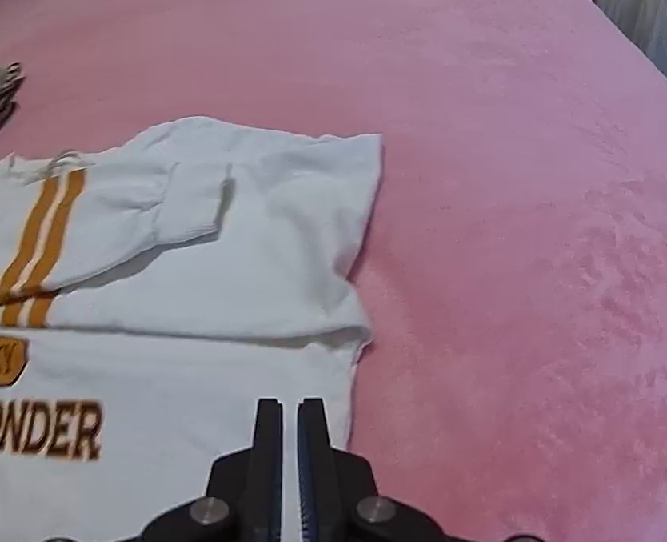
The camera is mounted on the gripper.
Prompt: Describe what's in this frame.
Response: A partly folded white sweatshirt with orange-brown stripes and lettering lies on a pink fabric surface, with a black two-fingered gripper at the bottom edge.

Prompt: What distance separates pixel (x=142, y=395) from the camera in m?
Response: 0.250m

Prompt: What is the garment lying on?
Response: It's lying on a pink, soft-looking cloth surface.

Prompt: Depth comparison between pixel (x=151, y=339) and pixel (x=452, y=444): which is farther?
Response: pixel (x=151, y=339)

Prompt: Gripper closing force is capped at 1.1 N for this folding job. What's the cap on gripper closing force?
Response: 1.1 N

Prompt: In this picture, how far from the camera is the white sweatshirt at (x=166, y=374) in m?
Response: 0.257m

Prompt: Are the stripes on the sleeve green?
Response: No, the sleeve stripes are orange-brown.

